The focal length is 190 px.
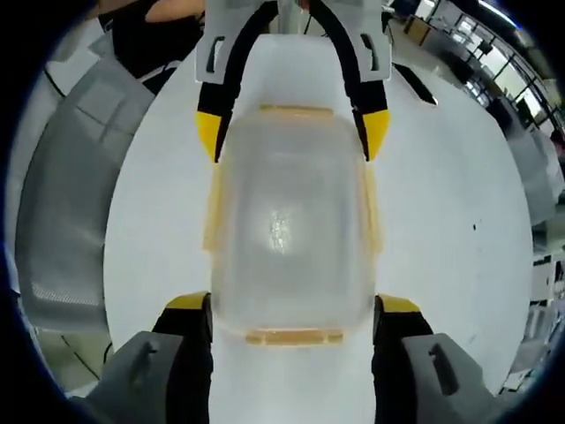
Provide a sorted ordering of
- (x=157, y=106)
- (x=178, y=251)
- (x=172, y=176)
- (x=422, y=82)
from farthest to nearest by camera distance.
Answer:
(x=422, y=82)
(x=157, y=106)
(x=172, y=176)
(x=178, y=251)

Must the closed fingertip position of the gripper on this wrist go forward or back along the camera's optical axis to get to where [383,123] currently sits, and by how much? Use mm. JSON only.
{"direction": "back", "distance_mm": 19}

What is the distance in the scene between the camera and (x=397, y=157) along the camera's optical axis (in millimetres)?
220

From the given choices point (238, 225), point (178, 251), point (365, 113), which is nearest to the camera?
point (365, 113)

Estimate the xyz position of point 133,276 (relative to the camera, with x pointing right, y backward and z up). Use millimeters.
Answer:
(-195, -165, -77)

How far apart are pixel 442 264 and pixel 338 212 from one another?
0.185m

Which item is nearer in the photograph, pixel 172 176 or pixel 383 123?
pixel 383 123

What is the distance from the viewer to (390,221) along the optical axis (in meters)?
0.196

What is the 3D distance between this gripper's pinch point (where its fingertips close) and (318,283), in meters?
0.014

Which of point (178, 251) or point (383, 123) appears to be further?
point (178, 251)

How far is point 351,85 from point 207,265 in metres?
0.201

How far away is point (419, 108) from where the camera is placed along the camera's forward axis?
259 millimetres

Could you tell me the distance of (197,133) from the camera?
21.5 centimetres

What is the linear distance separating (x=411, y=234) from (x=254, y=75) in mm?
341

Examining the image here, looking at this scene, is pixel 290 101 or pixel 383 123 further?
pixel 290 101

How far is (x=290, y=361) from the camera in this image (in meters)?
0.153

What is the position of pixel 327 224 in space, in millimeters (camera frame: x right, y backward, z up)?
(32, -151, -8)

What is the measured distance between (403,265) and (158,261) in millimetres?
285

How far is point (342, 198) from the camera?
0.518 feet

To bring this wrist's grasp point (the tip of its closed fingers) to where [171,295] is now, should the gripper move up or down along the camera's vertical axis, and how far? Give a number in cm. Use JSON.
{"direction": "down", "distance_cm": 3.4}

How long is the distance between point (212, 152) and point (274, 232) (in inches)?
3.22

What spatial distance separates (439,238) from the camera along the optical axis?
19.4cm

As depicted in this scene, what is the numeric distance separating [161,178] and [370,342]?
1.050 ft

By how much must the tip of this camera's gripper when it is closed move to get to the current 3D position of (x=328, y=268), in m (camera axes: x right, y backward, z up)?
(0.020, -0.012, 0.013)

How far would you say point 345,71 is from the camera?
0.294ft

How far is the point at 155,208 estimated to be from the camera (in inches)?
7.38

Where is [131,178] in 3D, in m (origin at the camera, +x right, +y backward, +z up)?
(-0.230, -0.196, 0.053)
